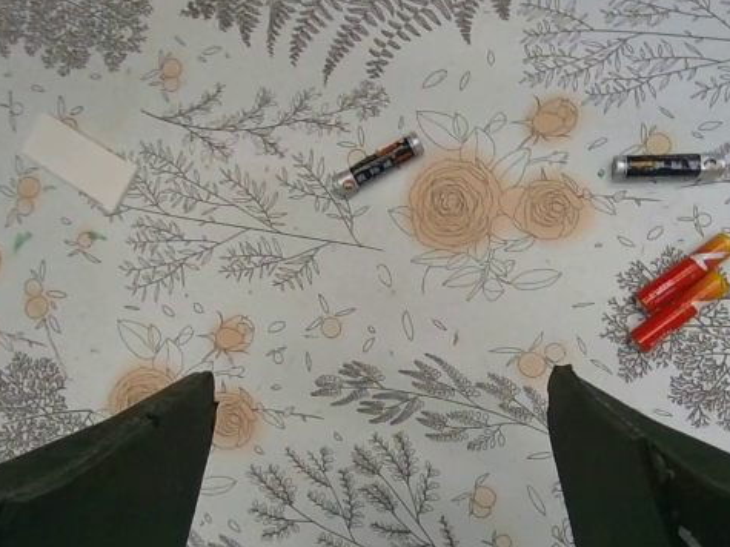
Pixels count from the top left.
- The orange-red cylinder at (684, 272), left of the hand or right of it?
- Hmm, right.
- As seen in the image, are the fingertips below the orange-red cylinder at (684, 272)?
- Yes.
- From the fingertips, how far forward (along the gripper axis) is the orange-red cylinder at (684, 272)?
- Approximately 8.4 centimeters.
